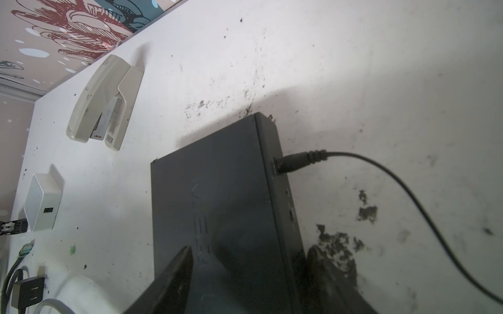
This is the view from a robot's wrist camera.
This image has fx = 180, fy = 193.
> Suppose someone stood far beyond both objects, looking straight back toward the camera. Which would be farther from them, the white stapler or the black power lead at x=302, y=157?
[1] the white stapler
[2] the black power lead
2
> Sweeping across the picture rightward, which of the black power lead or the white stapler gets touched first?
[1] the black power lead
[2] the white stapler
2
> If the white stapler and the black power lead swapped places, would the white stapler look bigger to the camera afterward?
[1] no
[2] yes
2
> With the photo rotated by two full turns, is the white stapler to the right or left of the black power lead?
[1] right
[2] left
2
